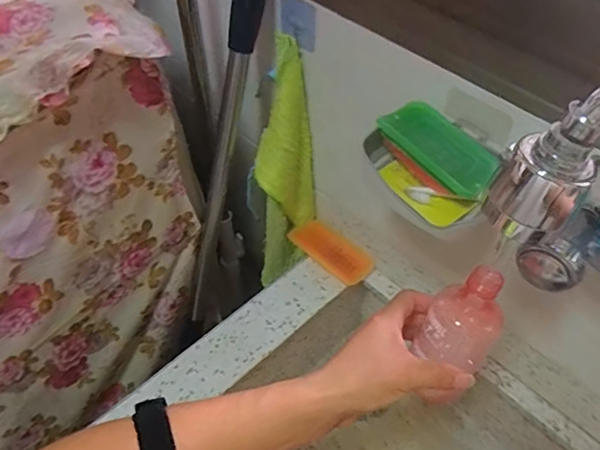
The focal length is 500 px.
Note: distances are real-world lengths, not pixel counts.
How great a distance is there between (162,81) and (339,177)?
250mm

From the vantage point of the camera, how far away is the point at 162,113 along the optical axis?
575mm

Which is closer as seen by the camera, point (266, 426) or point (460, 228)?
point (266, 426)

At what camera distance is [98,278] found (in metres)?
0.639

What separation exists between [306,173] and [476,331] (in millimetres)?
392

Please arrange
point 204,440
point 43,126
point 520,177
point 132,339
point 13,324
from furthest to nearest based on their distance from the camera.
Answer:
point 132,339 → point 13,324 → point 43,126 → point 204,440 → point 520,177

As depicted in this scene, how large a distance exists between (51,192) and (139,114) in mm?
123

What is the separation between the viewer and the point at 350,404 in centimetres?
34.1

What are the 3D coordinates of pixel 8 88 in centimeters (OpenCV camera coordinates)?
(-25.8, -12.0, 45.5)

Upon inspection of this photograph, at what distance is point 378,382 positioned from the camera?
1.134 feet

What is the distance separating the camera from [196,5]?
63.8 centimetres

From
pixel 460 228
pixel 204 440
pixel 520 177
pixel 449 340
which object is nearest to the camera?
pixel 520 177

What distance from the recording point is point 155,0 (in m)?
0.887

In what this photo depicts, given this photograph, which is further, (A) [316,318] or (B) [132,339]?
(B) [132,339]

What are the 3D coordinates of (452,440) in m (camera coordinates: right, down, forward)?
(0.234, 0.331, 0.736)

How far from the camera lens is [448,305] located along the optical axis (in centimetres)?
36.7

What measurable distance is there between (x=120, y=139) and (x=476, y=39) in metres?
0.600

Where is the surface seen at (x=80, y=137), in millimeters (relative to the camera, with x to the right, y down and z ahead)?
(-223, -88, 518)

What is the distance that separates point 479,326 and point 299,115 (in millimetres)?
366

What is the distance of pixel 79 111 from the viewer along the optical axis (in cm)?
49.9

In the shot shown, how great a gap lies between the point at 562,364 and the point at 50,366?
0.636 m

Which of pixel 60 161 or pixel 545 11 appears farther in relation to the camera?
pixel 545 11

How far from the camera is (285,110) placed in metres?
0.623
